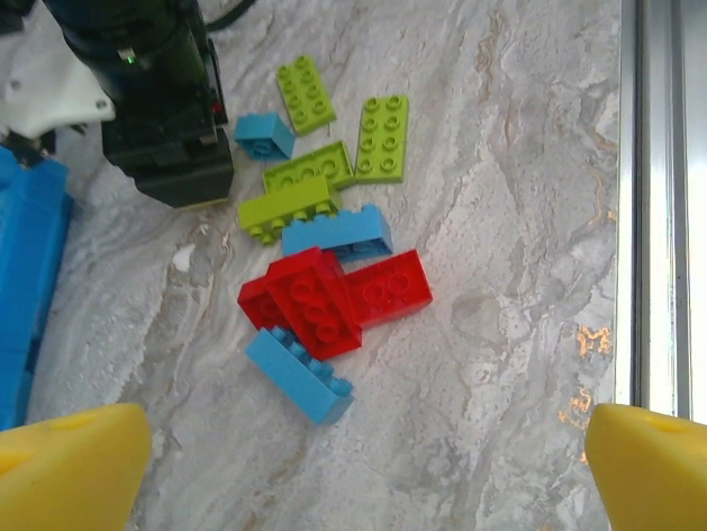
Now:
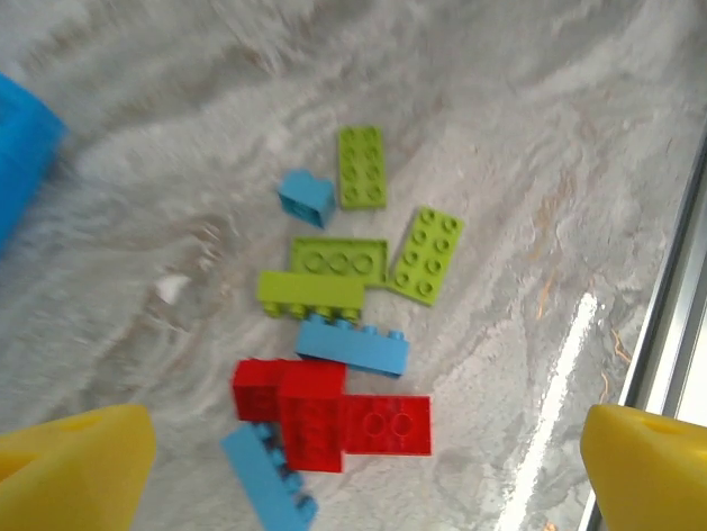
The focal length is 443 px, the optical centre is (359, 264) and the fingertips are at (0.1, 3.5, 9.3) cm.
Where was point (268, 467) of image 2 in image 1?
[292, 360]
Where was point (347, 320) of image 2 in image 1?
[322, 213]
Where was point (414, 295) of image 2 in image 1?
[380, 175]
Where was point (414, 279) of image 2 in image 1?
[375, 162]
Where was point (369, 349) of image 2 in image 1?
[346, 227]
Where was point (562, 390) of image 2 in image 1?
[554, 203]
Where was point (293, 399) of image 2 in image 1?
[281, 283]
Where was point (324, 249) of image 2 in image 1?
[291, 171]
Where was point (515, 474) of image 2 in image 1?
[531, 295]
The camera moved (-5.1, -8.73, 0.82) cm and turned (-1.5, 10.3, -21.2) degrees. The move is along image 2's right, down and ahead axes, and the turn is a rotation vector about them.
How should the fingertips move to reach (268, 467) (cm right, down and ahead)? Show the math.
Same point in image 1: (292, 360)
Lens distortion: small
Corrected for the turn = (292, 360) rotated by (1.5, -10.3, 21.2) degrees = (179, 306)
Disparity in y = 306 - 467 = -161 px
Pixels from centre = 306 - 264 = 42 px
Depth = (focal length × move down - pixels from centre × move ahead) / disparity = (443 × (-8.73) - 42 × 0.82) / (-161) = (-3867.39 - 34.44) / (-161) = -3901.83 / (-161) = 24.2 cm
Right of the camera = (x - centre x) × depth / focal length = (268 - 359) × 24.2 / 443 = -5.0 cm
Down from the camera = (y - centre y) × depth / focal length = (467 - 264) × 24.2 / 443 = 11.1 cm
From the fingertips = (right, down, depth) - fingertips = (-5.0, 11.1, 24.2) - (0.1, 3.5, 9.3) = (-5.1, 7.6, 14.9) cm
Between the fingers? no
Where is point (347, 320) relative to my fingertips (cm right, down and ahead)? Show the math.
Same point in image 1: (322, 213)
Lens distortion: small
Corrected for the turn = (322, 213) rotated by (1.5, -10.3, 21.2) degrees = (265, 175)
Disparity in y = 175 - 320 = -145 px
Pixels from centre = 175 - 264 = -89 px
Depth = (focal length × move down - pixels from centre × move ahead) / disparity = (443 × (-8.73) - (-89) × 0.82) / (-145) = (-3867.39 - (-72.98)) / (-145) = -3794.41 / (-145) = 26.2 cm
Right of the camera = (x - centre x) × depth / focal length = (347 - 359) × 26.2 / 443 = -0.7 cm
Down from the camera = (y - centre y) × depth / focal length = (320 - 264) × 26.2 / 443 = 3.3 cm
From the fingertips = (right, down, depth) - fingertips = (-0.7, 3.3, 26.2) - (0.1, 3.5, 9.3) = (-0.8, -0.2, 16.9) cm
Between the fingers? no
